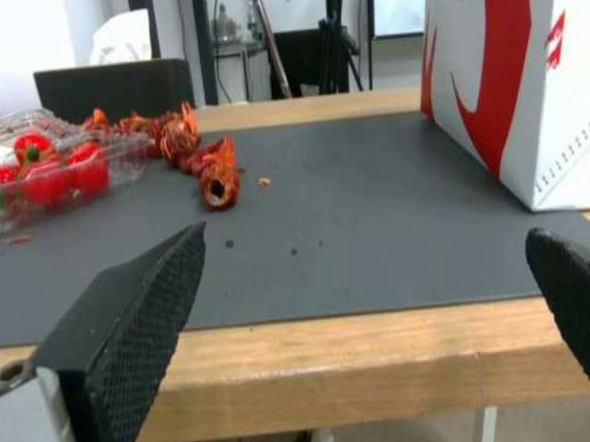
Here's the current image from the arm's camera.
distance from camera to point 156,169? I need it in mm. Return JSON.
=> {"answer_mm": 415}
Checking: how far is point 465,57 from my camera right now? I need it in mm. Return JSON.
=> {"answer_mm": 310}
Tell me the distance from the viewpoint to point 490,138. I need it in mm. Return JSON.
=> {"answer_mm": 272}
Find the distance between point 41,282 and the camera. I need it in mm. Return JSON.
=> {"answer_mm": 248}
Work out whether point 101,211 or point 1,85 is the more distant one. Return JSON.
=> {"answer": "point 1,85"}
